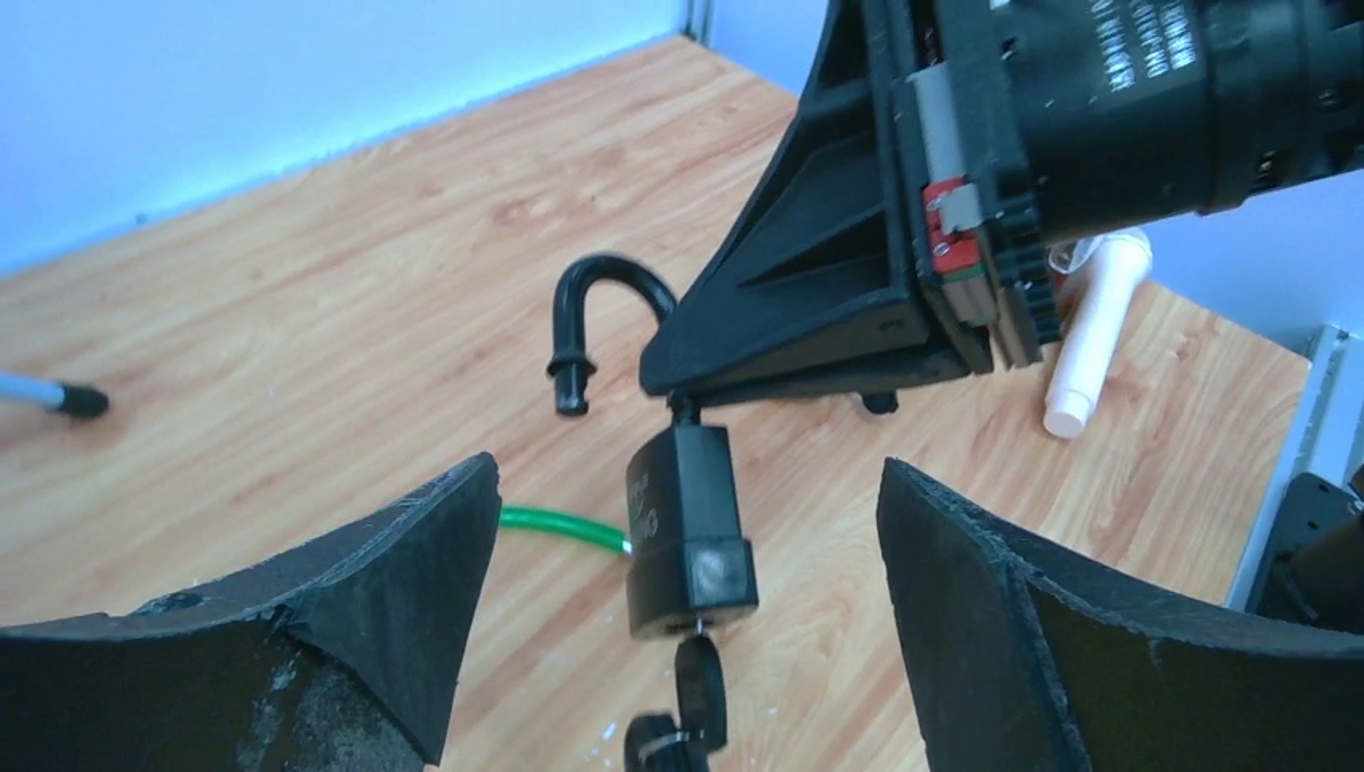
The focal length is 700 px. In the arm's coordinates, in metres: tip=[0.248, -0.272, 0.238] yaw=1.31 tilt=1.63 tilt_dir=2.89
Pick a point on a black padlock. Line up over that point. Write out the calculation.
Black padlock: at (694, 578)
Spot straight below the gripper: (679, 531)
Error right in the image ≈ 0.004 m
Error up in the image ≈ -0.010 m
Image right, in the arm's axes = (cos(yaw), sin(yaw)) = (cos(1.31), sin(1.31)) = (0.258, 0.966)
Image up, in the arm's axes = (-sin(yaw), cos(yaw)) = (-0.966, 0.258)
Move = error right * image right + error up * image up = 0.004 * (0.258, 0.966) + (-0.010) * (-0.966, 0.258) = (0.011, 0.001) m
Target = tip + move = (0.248, -0.272) + (0.011, 0.001) = (0.259, -0.271) m
Length of the move = sqrt(0.011^2 + 0.001^2) = 0.011 m
Lined up before the move (within 0.02 m)? 0.011 < 0.02, so yes
